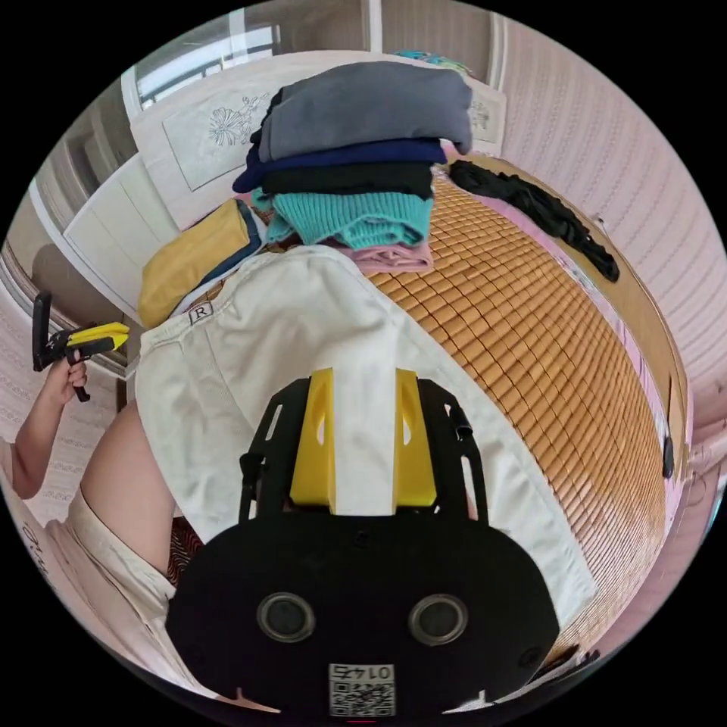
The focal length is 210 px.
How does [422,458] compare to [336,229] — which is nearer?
[422,458]

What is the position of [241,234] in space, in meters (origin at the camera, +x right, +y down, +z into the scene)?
(-0.228, -0.251, 0.303)

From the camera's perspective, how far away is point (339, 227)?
0.792 ft

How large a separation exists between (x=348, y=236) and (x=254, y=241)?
0.209 meters

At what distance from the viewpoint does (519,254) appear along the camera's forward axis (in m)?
0.393

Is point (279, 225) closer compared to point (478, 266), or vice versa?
point (279, 225)

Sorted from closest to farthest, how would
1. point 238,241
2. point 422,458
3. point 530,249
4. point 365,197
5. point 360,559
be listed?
point 360,559
point 422,458
point 365,197
point 238,241
point 530,249

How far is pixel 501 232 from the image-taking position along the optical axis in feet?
1.396

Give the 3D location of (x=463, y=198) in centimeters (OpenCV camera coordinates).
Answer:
(30.3, -53.3, 48.7)

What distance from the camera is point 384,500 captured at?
19.3 cm

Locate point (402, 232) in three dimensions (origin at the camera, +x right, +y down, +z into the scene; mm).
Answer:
(51, -193, 256)

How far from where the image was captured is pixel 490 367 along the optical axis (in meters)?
0.293

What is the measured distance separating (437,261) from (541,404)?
0.317 metres

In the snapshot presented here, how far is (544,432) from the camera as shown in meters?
0.257

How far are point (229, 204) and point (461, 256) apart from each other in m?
0.549

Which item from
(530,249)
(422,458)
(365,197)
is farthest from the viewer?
(530,249)

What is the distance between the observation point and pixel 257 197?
0.838 ft

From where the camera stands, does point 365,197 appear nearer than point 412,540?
No

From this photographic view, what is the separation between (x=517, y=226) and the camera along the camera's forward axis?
0.448 metres

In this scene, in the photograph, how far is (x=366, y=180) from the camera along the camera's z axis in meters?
0.217

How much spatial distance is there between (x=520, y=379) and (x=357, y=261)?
339mm

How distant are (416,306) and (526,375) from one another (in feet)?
0.713

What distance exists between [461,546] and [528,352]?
37.6 cm
